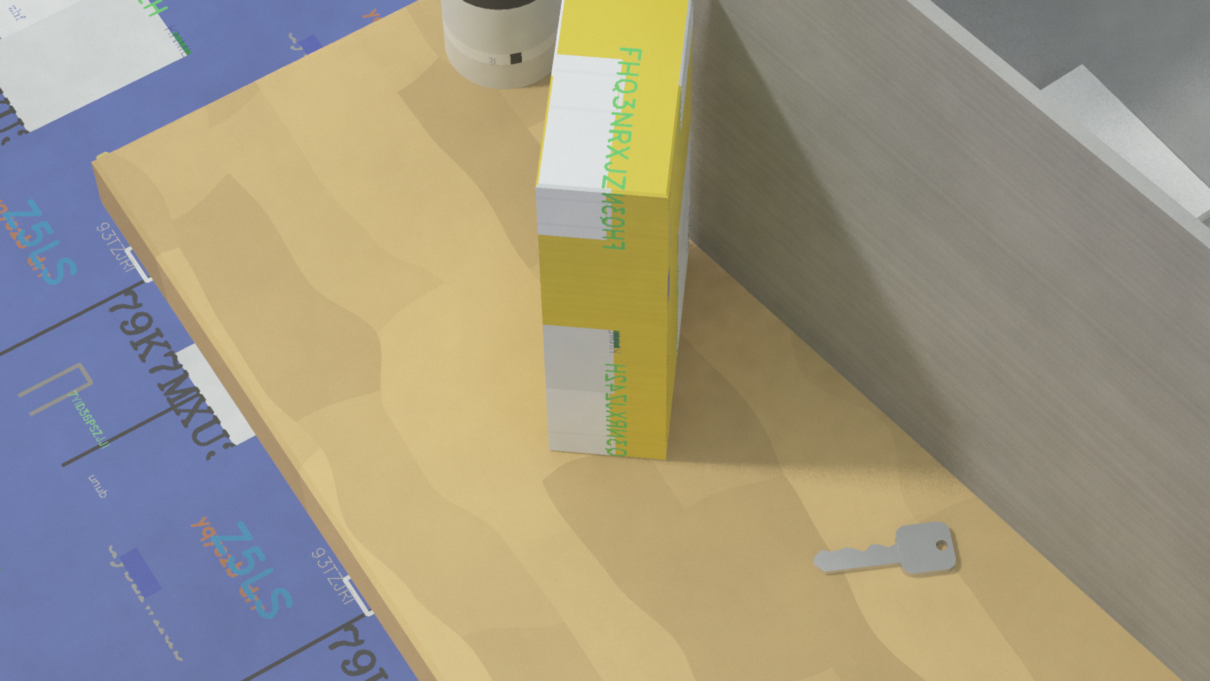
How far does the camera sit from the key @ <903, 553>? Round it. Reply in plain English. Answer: From the viewpoint of this photo, the key @ <903, 553> is 107 centimeters away.
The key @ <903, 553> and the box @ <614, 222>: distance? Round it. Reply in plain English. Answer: As the crow flies, the key @ <903, 553> to the box @ <614, 222> is 17 centimeters.
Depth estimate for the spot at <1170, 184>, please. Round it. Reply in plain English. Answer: Along the camera's viewing axis, the spot at <1170, 184> is 114 centimeters out.
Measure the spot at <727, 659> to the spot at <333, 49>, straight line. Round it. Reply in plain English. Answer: A straight line from the spot at <727, 659> to the spot at <333, 49> would be 29 centimeters long.
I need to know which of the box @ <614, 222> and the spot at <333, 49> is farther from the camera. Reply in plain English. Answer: Between the box @ <614, 222> and the spot at <333, 49>, the greater distance from the camera belongs to the spot at <333, 49>.
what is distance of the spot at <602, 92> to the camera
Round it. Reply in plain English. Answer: The z-distance from the camera to the spot at <602, 92> is 98 centimeters.
